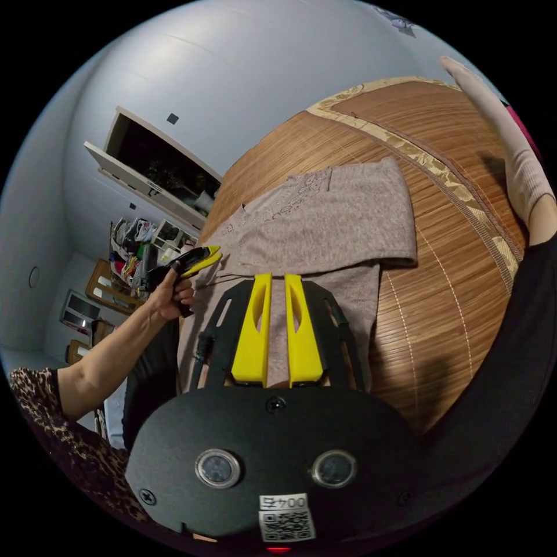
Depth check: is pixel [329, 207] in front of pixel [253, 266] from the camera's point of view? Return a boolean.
True
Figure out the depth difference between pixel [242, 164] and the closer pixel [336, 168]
0.634 meters behind.
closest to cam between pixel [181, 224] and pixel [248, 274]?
Pixel [248, 274] is nearer.
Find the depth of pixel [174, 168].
2.254 meters from the camera.
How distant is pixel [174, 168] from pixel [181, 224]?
approx 1.269 meters
